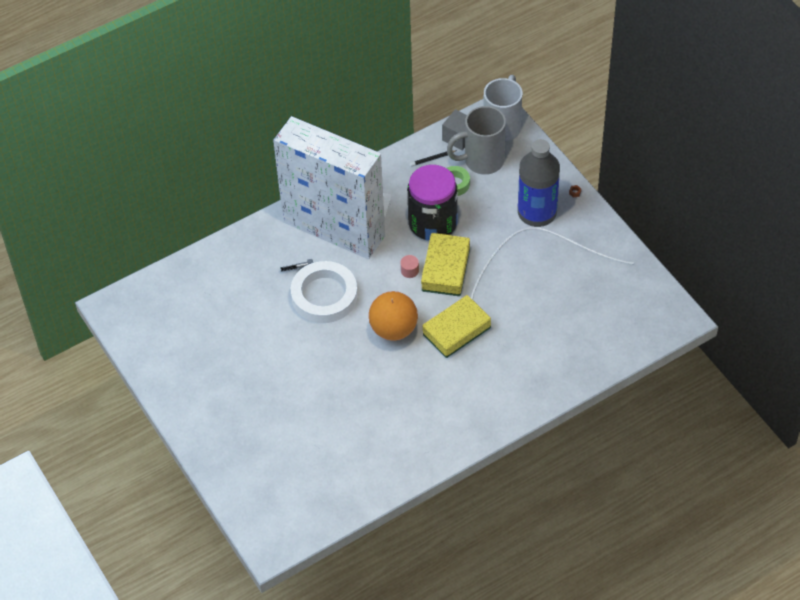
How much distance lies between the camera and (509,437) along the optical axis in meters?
3.042

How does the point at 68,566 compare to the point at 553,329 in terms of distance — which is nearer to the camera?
the point at 68,566

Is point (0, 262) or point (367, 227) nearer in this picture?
point (367, 227)

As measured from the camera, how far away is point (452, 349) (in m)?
3.123

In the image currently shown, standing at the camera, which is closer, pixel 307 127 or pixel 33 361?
pixel 307 127

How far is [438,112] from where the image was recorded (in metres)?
4.244

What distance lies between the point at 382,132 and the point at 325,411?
103.9 centimetres

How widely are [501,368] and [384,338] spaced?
19.8cm

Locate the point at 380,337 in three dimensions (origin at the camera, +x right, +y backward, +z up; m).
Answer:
(-0.032, -3.159, -0.062)

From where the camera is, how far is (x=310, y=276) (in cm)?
321.5

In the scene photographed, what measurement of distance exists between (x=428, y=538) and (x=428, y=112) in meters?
1.070

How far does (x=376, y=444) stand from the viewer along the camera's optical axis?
3040mm

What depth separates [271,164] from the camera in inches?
151.02

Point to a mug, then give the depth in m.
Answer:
[482,140], 3.279 m

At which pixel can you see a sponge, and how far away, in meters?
(456,326), 3.132 meters

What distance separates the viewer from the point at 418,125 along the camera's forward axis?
4.223 m

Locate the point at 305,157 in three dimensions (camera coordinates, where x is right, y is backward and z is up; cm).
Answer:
(-15.5, -311.2, 23.3)

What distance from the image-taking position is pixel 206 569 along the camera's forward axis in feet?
11.812

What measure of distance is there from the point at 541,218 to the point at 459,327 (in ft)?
0.889
